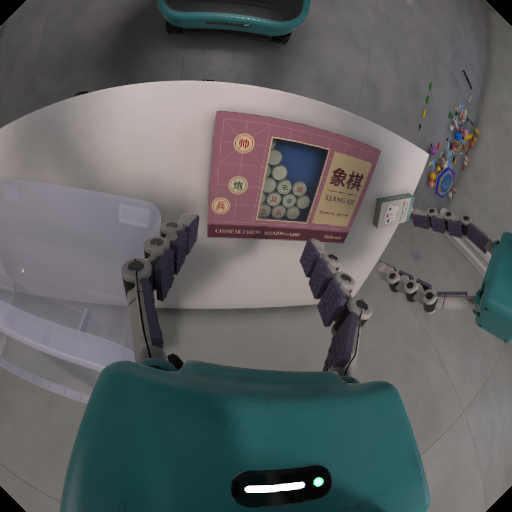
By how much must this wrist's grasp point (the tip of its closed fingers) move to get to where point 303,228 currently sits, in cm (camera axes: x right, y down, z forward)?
(7.4, -3.4, 15.3)

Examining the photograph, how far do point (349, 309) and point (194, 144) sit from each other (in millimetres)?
243

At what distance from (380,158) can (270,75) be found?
0.692 meters

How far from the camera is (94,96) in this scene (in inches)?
5.72

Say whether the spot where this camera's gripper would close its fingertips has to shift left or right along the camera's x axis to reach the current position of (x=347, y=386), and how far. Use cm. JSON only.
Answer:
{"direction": "right", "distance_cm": 2.7}

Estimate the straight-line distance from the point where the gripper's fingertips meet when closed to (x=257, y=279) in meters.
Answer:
0.257

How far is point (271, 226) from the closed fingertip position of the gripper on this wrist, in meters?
0.148

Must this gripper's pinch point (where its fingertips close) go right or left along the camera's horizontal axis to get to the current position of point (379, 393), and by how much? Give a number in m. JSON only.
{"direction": "right", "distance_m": 0.036}

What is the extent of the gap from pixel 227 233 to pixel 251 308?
0.237m

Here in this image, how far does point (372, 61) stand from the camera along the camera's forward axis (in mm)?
558

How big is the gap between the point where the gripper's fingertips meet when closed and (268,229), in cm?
14.9

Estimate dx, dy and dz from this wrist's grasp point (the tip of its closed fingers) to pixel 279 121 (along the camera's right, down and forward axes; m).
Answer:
(0.029, -0.144, 0.048)

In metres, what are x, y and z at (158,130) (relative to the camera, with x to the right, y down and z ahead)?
(-0.119, -0.154, 0.202)

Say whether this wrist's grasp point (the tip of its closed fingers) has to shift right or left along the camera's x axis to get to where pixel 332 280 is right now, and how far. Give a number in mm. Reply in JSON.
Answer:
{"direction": "right", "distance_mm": 47}

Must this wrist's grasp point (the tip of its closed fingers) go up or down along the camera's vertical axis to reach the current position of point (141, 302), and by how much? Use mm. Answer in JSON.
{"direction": "down", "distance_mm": 24}

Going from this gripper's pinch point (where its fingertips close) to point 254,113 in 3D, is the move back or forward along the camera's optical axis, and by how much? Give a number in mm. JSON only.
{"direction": "forward", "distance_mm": 61}

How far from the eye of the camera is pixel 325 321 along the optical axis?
110 mm

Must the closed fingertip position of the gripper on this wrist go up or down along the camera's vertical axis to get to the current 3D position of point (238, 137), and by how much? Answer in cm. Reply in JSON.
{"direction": "up", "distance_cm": 12.5}

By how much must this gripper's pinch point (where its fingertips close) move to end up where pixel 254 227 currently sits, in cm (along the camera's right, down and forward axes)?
(0.1, -3.3, 13.8)

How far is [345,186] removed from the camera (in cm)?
26.4
